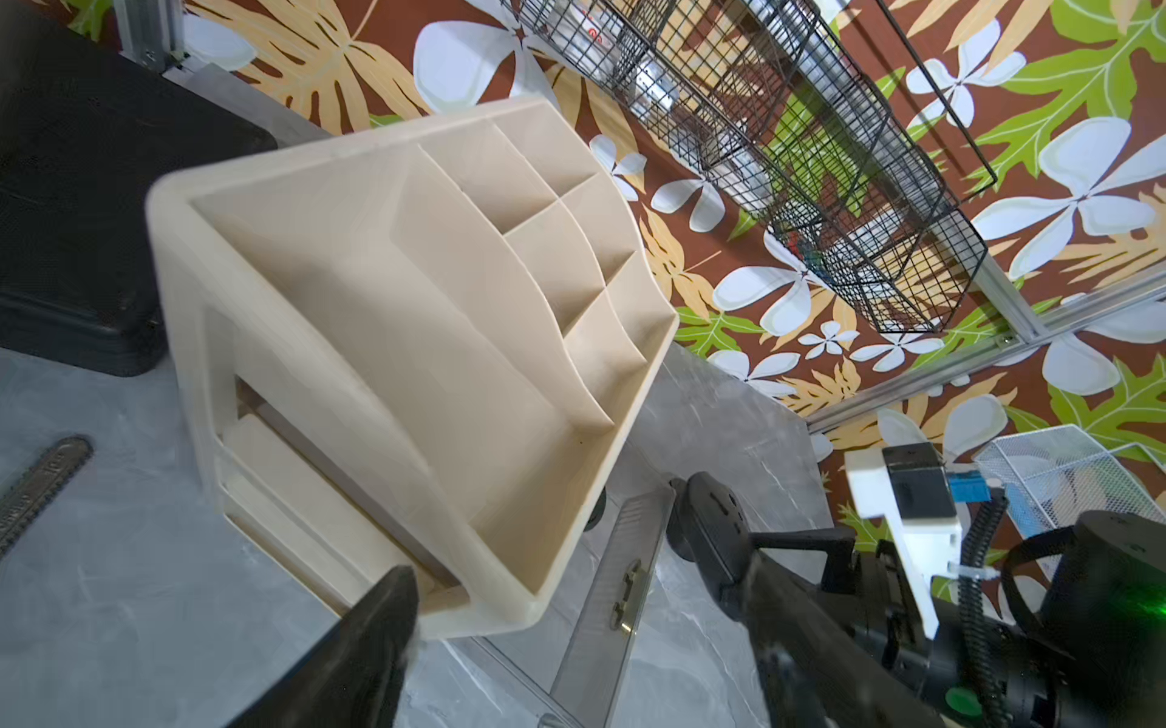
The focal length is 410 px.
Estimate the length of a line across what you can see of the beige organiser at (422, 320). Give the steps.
Actual span ≈ 17.4 cm
Opposite edges: (378, 129), (490, 632)
Span in the image = √((490 - 378)² + (632 - 129)²) = 515 px
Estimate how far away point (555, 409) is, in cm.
21.4
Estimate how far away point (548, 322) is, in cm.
18.9
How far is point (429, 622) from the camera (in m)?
0.16
